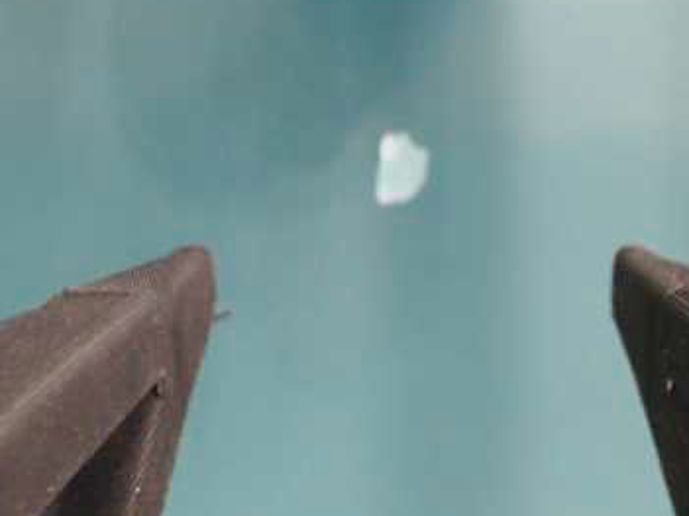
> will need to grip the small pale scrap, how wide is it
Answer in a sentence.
I'd put it at 1.2 cm.
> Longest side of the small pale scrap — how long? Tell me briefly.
Around 1.9 cm, longest side.
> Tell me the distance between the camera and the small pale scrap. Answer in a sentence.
I'd estimate 31.2 cm.
